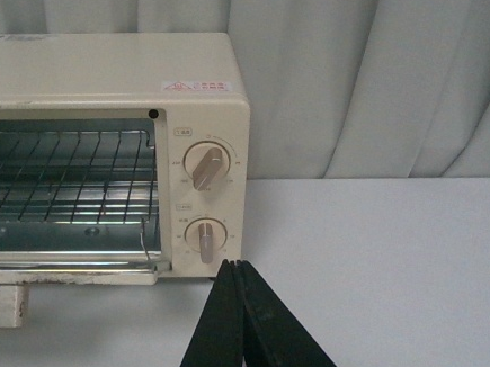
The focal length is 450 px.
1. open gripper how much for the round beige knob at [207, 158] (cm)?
3.5 cm.
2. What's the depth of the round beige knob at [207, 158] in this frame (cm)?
34.5 cm.
